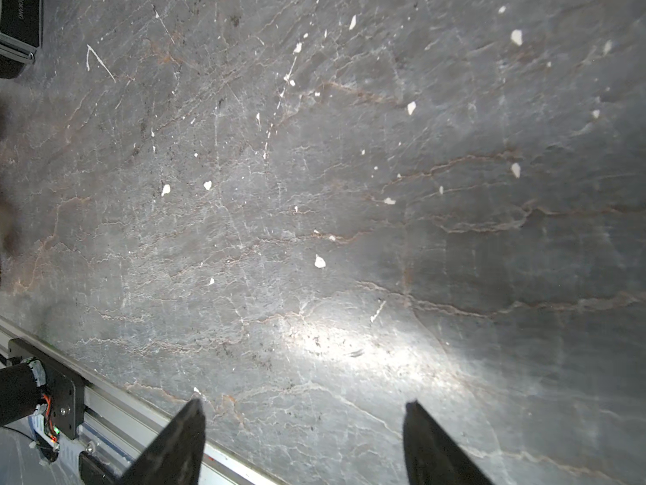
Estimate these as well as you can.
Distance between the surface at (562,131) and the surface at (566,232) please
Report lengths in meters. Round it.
0.04 m

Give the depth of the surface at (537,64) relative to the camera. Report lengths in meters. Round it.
0.14 m

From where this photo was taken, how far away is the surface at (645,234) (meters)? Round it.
0.12 m

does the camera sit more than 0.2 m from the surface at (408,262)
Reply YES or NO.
NO

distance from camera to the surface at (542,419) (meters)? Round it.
0.14 m

